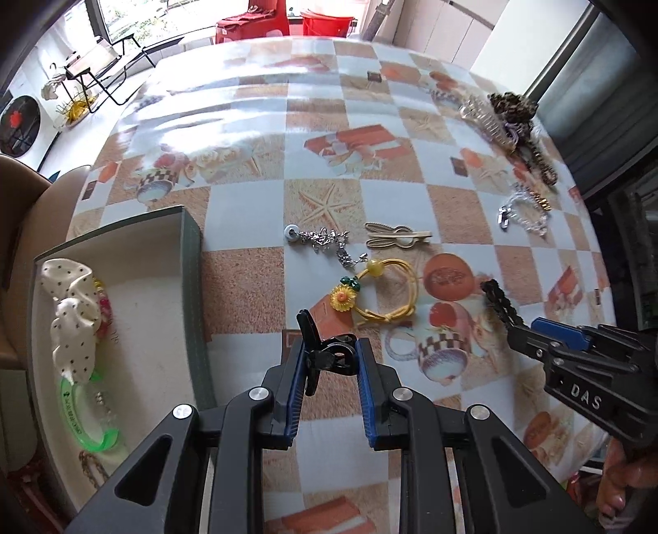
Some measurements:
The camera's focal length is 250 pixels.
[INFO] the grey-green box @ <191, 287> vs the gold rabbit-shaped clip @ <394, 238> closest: grey-green box
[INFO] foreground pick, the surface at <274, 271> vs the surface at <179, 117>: surface at <274, 271>
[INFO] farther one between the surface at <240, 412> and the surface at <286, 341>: surface at <286, 341>
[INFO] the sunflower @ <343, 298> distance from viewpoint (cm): 17.6
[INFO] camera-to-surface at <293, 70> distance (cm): 25.3
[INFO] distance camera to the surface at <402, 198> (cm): 21.3
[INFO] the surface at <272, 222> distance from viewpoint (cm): 19.3
